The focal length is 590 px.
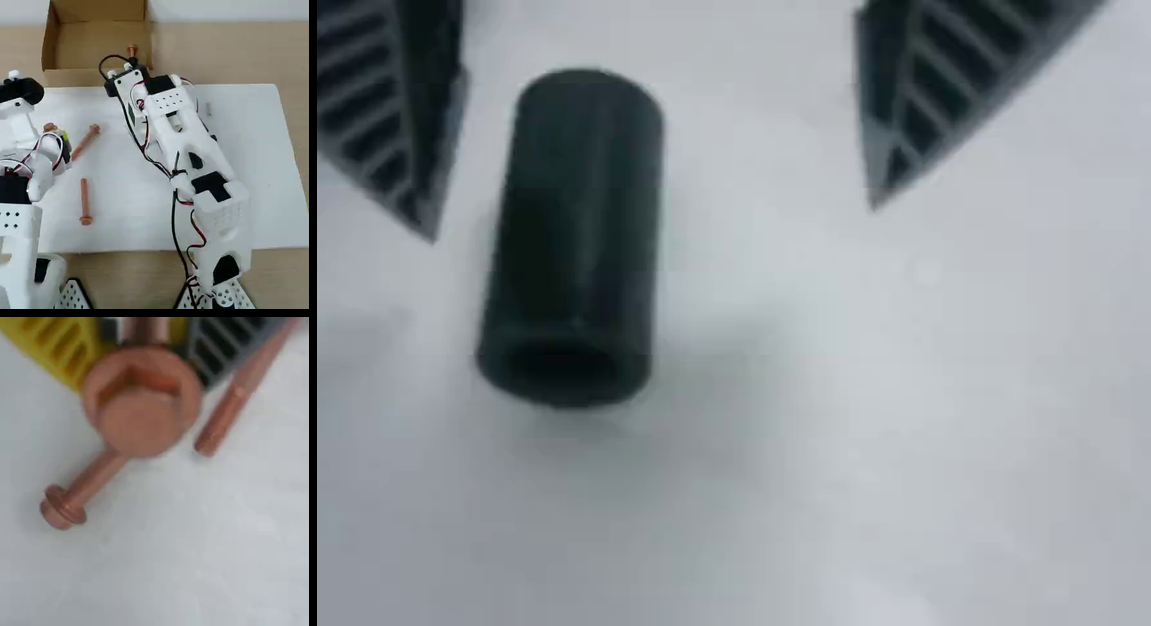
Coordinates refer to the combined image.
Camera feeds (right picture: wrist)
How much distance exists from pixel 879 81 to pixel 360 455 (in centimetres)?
18.5

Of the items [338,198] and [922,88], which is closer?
[922,88]

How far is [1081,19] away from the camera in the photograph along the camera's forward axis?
5.9 centimetres

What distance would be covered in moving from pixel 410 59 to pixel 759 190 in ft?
0.261

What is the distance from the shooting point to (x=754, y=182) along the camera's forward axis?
0.455 feet

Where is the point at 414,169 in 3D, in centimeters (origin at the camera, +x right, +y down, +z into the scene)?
(-4.6, -2.0, 8.8)

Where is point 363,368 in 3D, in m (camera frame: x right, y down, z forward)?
(-0.102, 0.018, 0.167)

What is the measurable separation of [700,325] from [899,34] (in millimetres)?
96

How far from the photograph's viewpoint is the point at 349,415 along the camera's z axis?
0.176 m

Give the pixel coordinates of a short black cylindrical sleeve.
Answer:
(570, 235)

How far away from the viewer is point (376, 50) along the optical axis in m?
0.075

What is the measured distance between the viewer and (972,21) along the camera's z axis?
2.53 inches

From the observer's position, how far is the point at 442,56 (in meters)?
0.084

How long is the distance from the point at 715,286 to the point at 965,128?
84 millimetres

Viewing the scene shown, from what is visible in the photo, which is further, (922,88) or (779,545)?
(779,545)

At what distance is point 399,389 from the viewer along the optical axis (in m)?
0.170

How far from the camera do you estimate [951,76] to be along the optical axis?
0.229 feet

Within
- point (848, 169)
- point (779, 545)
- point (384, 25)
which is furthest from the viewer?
point (779, 545)

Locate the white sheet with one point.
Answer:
(930, 442)
